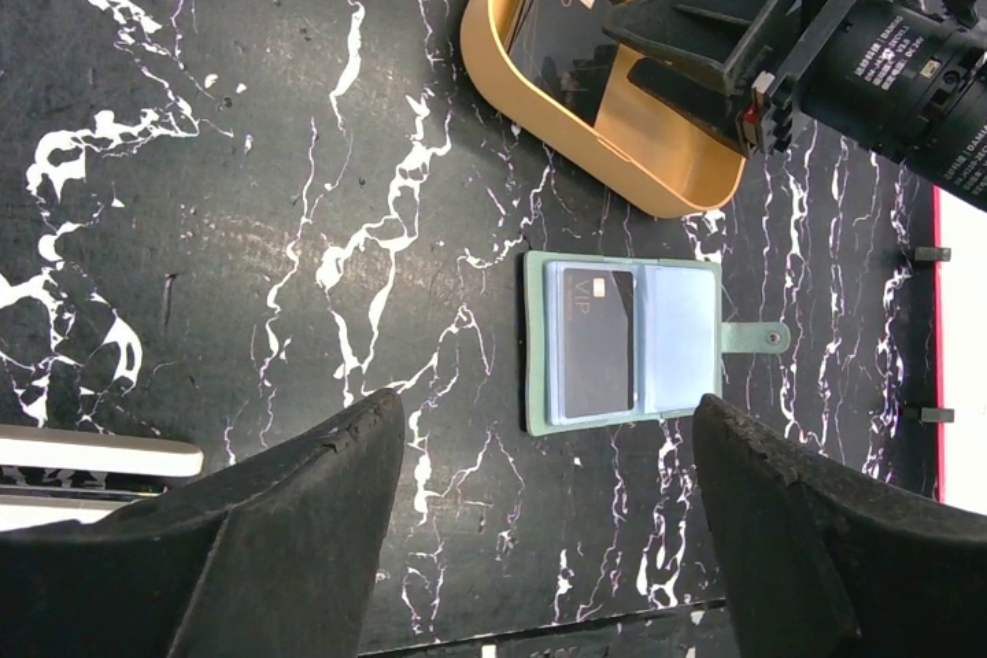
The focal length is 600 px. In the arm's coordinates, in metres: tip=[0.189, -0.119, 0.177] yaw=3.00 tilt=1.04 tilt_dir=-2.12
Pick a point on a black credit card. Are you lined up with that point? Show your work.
Black credit card: pixel (596, 288)
Spot straight below the gripper: (357, 379)
Offset right in the image ≈ 0.135 m
Offset up in the image ≈ 0.052 m
Image right, in the arm's axes = (cos(yaw), sin(yaw)) = (cos(3.00), sin(3.00)) = (-0.990, 0.141)
Image up, in the arm's axes = (-sin(yaw), cos(yaw)) = (-0.141, -0.990)
Move = offset right · image right + offset up · image up = 0.135 · (-0.990, 0.141) + 0.052 · (-0.141, -0.990) = (-0.141, -0.032) m
New position = tip + move = (0.189, -0.119) + (-0.141, -0.032) = (0.048, -0.151) m
Length of the move = √((-0.141)² + (-0.032)²) = 0.145 m
Lined up (within 0.02 m)? 0.145 ≥ 0.02, so no
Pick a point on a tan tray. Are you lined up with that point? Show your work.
Tan tray: pixel (684, 156)
Spot straight below the gripper: (357, 379)
Offset right in the image ≈ 0.213 m
Offset up in the image ≈ 0.145 m
Image right, in the arm's axes = (cos(yaw), sin(yaw)) = (cos(3.00), sin(3.00)) = (-0.990, 0.141)
Image up, in the arm's axes = (-sin(yaw), cos(yaw)) = (-0.141, -0.990)
Move = offset right · image right + offset up · image up = 0.213 · (-0.990, 0.141) + 0.145 · (-0.141, -0.990) = (-0.231, -0.114) m
New position = tip + move = (0.189, -0.119) + (-0.231, -0.114) = (-0.042, -0.233) m
Length of the move = √((-0.231)² + (-0.114)²) = 0.258 m
Lined up (within 0.02 m)? 0.258 ≥ 0.02, so no
